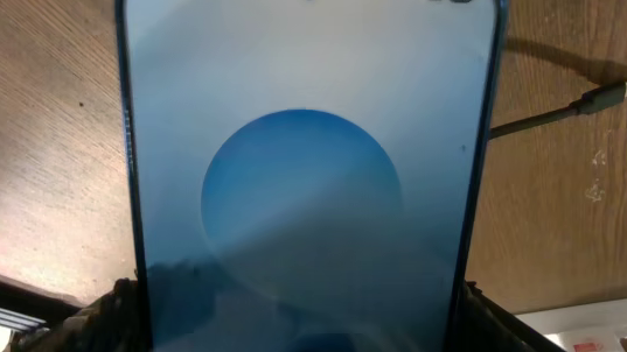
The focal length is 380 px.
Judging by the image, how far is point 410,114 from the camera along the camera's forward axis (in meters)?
0.074

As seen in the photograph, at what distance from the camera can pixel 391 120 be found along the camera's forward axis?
0.243ft

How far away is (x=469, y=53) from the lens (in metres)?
0.070

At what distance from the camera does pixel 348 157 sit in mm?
77

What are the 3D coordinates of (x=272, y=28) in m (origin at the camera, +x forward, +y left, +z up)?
(0.069, 0.007, 0.027)

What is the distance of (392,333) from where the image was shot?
9.1cm

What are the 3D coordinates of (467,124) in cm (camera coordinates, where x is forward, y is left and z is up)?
(7.4, -3.0, 1.0)

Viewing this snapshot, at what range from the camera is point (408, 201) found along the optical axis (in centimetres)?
8.0

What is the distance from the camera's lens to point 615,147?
0.689 ft

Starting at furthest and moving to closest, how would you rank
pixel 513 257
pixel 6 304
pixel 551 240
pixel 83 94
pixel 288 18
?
pixel 6 304, pixel 513 257, pixel 551 240, pixel 83 94, pixel 288 18

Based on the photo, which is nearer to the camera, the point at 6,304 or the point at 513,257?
the point at 513,257

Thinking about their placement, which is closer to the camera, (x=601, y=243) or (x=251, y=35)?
(x=251, y=35)

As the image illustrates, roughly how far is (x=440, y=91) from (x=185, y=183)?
54 mm

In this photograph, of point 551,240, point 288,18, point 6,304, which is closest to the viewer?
point 288,18

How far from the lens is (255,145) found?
7.6cm

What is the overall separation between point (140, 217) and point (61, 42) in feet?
0.397

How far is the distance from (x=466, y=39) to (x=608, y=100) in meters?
0.153

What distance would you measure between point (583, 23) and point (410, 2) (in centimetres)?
12.9

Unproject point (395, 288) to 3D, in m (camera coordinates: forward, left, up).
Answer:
(0.087, -0.018, -0.026)

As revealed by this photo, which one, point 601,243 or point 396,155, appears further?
point 601,243

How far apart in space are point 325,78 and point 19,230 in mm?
303

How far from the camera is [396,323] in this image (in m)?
0.090

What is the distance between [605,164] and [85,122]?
29.0 cm
